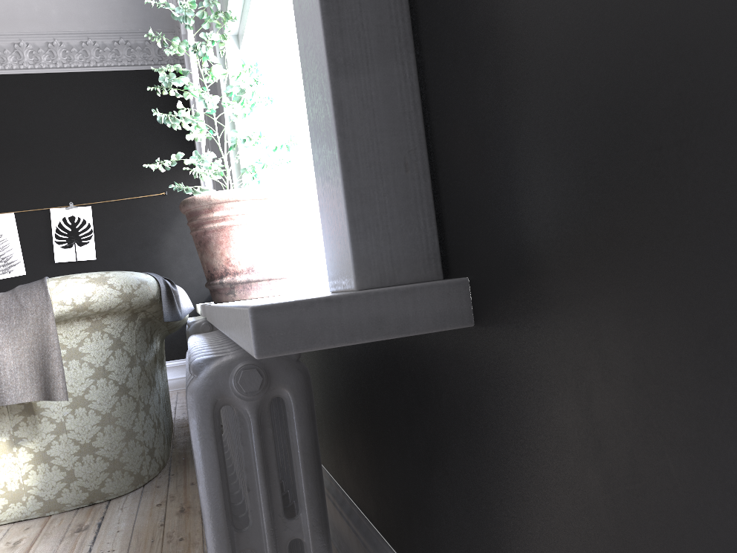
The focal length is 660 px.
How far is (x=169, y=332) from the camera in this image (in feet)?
13.8

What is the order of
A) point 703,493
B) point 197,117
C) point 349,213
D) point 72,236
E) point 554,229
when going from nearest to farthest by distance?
1. point 703,493
2. point 554,229
3. point 349,213
4. point 197,117
5. point 72,236

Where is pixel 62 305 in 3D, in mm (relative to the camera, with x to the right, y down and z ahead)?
(-1398, 135, 3019)

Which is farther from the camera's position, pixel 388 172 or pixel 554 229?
pixel 388 172

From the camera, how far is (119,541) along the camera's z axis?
2660 millimetres

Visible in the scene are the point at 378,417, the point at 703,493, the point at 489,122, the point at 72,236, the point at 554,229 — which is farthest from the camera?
the point at 72,236

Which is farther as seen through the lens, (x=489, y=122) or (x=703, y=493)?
(x=489, y=122)

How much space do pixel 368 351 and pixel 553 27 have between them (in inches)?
36.2

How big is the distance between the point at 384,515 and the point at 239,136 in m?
1.22

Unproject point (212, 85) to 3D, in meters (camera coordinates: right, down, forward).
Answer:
(-0.85, -1.04, 3.62)

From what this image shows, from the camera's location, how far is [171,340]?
7.23 meters

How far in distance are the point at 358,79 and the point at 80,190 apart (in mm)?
6856

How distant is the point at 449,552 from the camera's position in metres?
1.09

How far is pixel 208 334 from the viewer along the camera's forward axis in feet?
7.02

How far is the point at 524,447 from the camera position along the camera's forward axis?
0.79 m

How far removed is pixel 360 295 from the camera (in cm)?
85

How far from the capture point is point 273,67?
8.58 feet

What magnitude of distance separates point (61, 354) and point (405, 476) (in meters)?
2.24

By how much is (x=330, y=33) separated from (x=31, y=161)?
22.9 feet

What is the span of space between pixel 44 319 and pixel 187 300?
39.6 inches

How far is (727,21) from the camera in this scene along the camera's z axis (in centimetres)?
44

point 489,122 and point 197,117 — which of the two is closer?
point 489,122

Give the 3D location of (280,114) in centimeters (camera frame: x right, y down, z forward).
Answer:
(-35, -64, 262)
